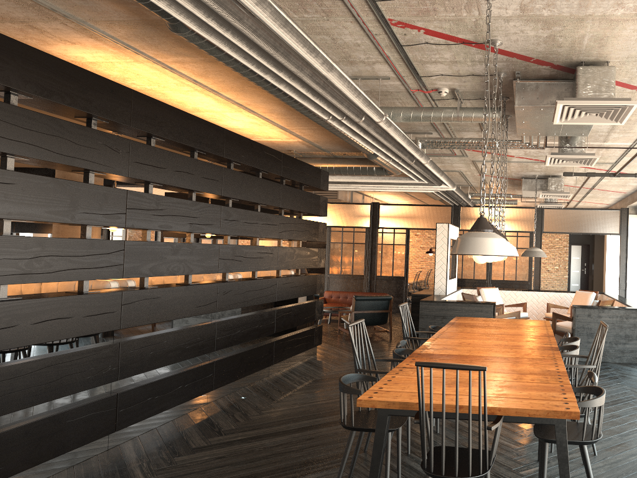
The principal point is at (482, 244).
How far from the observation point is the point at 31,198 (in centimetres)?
319

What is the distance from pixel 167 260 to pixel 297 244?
2.84 m

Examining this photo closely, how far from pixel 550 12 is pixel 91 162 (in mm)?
3297

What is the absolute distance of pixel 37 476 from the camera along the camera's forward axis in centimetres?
334

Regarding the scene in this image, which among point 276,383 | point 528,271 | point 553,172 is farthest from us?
point 528,271

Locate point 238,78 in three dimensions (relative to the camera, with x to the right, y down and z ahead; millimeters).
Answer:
(-2235, -1512, 4729)

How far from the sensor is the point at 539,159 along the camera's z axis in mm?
8203

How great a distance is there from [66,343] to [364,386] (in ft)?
6.66

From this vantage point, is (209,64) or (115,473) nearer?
(115,473)

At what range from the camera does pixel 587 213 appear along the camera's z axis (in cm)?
1205

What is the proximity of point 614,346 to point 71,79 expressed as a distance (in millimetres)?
6965

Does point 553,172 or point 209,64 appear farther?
point 553,172

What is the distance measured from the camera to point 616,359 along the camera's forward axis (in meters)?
7.81

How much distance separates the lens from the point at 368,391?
112 inches

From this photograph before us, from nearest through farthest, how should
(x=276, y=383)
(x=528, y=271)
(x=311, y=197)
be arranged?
(x=276, y=383), (x=311, y=197), (x=528, y=271)

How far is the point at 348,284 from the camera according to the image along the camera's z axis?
1358 cm

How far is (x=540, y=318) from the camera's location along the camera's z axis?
11.3m

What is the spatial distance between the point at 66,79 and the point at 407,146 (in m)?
2.91

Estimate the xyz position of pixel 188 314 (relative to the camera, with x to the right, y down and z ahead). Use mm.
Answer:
(-2672, 640, 4710)

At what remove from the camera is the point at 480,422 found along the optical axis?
252cm

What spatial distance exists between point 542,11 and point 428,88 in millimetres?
1802

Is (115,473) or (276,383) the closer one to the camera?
(115,473)

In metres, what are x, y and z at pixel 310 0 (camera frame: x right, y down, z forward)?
(-1.07, -1.51, 3.21)
